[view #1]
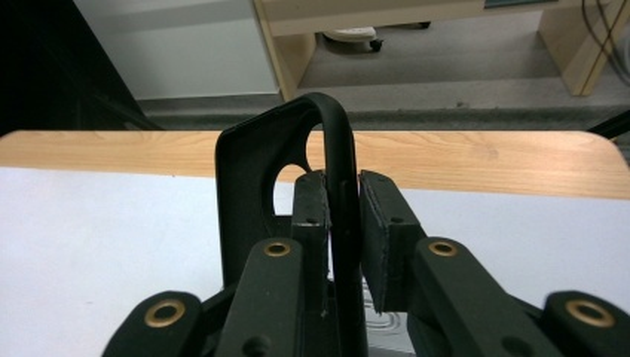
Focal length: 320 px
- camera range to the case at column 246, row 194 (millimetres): 123
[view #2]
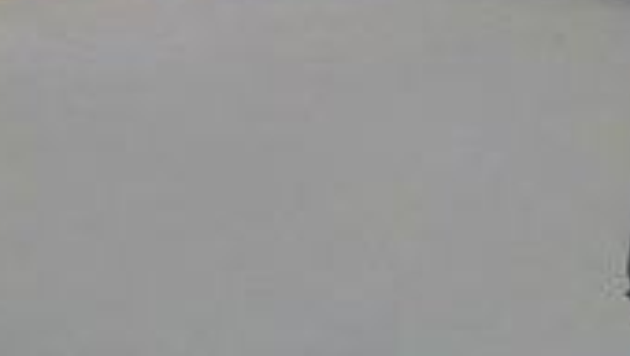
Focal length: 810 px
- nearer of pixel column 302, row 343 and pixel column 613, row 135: pixel column 302, row 343
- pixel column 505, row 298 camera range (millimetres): 266
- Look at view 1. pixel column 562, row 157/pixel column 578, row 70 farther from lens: pixel column 578, row 70
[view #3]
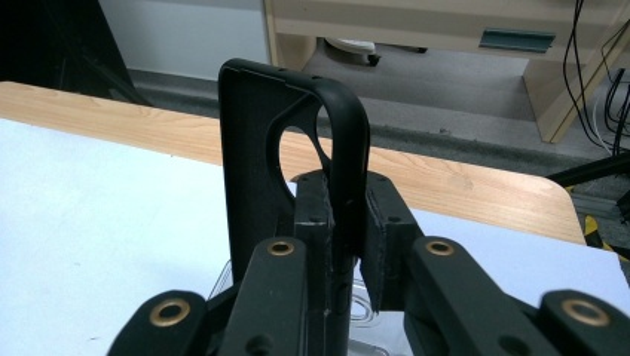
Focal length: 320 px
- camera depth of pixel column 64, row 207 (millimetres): 293
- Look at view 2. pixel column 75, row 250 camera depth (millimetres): 258
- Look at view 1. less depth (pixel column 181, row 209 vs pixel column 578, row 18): pixel column 181, row 209
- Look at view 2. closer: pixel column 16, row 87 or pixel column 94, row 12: pixel column 16, row 87
